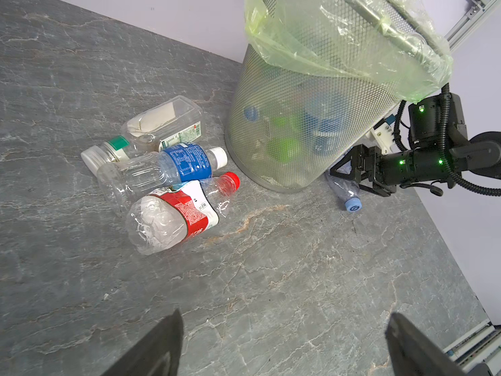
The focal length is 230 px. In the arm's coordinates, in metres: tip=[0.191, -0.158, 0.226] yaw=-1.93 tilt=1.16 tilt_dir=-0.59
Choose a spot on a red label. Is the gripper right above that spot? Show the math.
Red label: at (177, 199)
Spot straight below the gripper: (181, 363)
Gap right in the picture ≈ -0.051 m
Gap up in the picture ≈ 0.143 m
Picture right, in the arm's axes = (cos(yaw), sin(yaw)) = (cos(-1.93), sin(-1.93)) = (-0.352, -0.936)
Picture up, in the arm's axes = (-sin(yaw), cos(yaw)) = (0.936, -0.352)
Move = gap right · picture right + gap up · picture up = -0.051 · (-0.352, -0.936) + 0.143 · (0.936, -0.352) = (0.152, -0.003) m
Goal = tip + move = (0.191, -0.158) + (0.152, -0.003) = (0.343, -0.161) m
Length of the move = √(0.152² + (-0.003)²) = 0.152 m
Lined up (within 0.02 m)? 0.152 ≥ 0.02, so no
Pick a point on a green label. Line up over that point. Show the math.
Green label: at (118, 142)
Spot straight below the gripper: (181, 363)
Gap right in the picture ≈ -0.137 m
Gap up in the picture ≈ 0.216 m
Picture right, in the arm's axes = (cos(yaw), sin(yaw)) = (cos(-1.93), sin(-1.93)) = (-0.352, -0.936)
Picture up, in the arm's axes = (-sin(yaw), cos(yaw)) = (0.936, -0.352)
Move = gap right · picture right + gap up · picture up = -0.137 · (-0.352, -0.936) + 0.216 · (0.936, -0.352) = (0.250, 0.052) m
Goal = tip + move = (0.191, -0.158) + (0.250, 0.052) = (0.441, -0.106) m
Length of the move = √(0.250² + 0.052²) = 0.255 m
Lined up before moving (within 0.02 m)? 0.255 ≥ 0.02, so no
